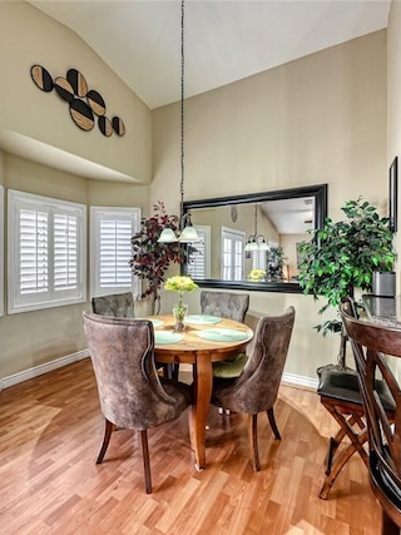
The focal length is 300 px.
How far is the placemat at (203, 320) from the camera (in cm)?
298.5
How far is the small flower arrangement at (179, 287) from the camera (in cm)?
264.6
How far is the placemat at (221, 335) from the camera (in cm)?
239.8
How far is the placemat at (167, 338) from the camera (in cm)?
235.0
